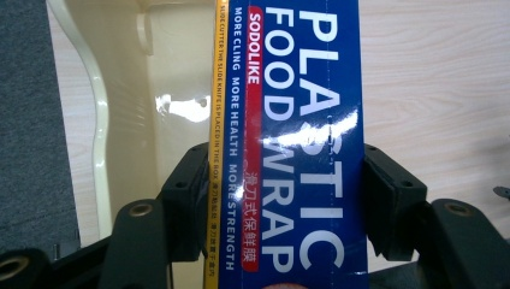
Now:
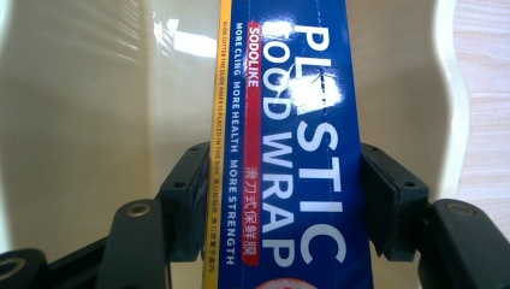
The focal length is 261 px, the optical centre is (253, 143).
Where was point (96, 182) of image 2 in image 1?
[135, 199]
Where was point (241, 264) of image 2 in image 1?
moved
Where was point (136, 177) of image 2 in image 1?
hidden
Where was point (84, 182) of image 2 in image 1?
[130, 197]
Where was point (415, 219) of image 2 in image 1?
on the gripper
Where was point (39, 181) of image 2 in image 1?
[116, 190]
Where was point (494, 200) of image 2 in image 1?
hidden
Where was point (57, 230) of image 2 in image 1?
hidden
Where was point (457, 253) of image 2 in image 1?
on the gripper
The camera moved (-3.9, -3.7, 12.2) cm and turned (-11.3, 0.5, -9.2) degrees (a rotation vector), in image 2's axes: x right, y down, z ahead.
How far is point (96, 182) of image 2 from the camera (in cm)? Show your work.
In image 1: (135, 199)
Lens distortion: small
Without the rotation = (135, 199) rotated by (11.3, -0.5, 9.2) degrees = (131, 128)
Disparity in y = 128 − 182 = -54 px
Pixels from centre = 128 − 143 = -15 px
Depth = (focal length × move down − pixels from centre × move ahead) ÷ disparity = (261 × (-3.7) − (-15) × 12.2) ÷ (-54) = (-965.7 − (-183)) ÷ (-54) = -782.7 ÷ (-54) = 14.5 cm
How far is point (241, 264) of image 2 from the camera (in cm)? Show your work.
In image 1: it moved, so can't triangulate
Depth ≈ 8.0 cm
